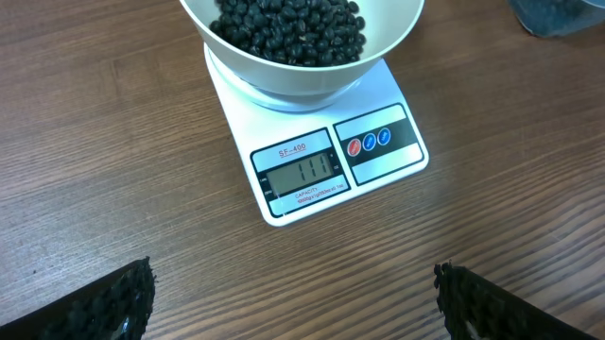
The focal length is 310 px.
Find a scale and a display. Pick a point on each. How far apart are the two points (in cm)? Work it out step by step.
Scale: pixel (331, 145), depth ~ 25.3 cm
Display: pixel (290, 178), depth ~ 24.3 cm
Difference in the image plane ~ 4.2 cm
Depth difference = 25.3 - 24.3 = 1.0 cm
Total distance = sqrt(difference in the image plane**2 + depth difference**2) = sqrt(4.2**2 + 1.0**2) = 4.3 cm
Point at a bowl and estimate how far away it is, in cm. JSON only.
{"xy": [391, 15], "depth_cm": 23.3}
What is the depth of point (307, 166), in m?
0.247
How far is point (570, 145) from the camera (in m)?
0.307
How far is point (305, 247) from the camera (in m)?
0.248
